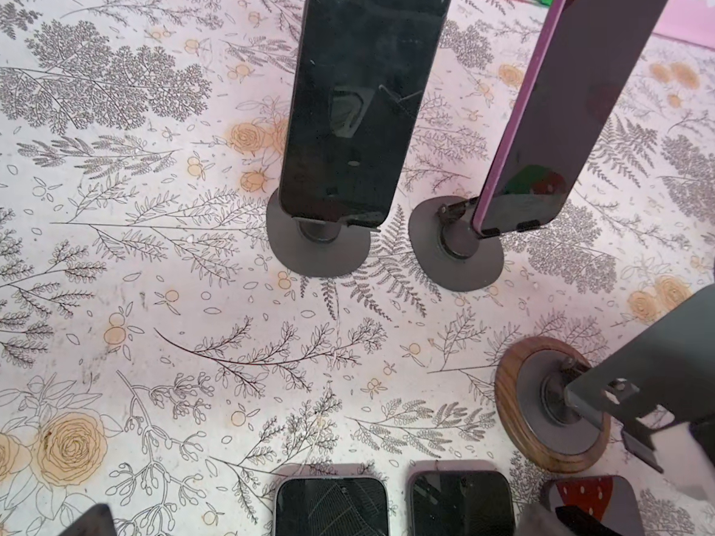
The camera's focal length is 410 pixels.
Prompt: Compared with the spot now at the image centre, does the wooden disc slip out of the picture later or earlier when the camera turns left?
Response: Earlier

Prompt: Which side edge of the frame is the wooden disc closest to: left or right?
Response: Right

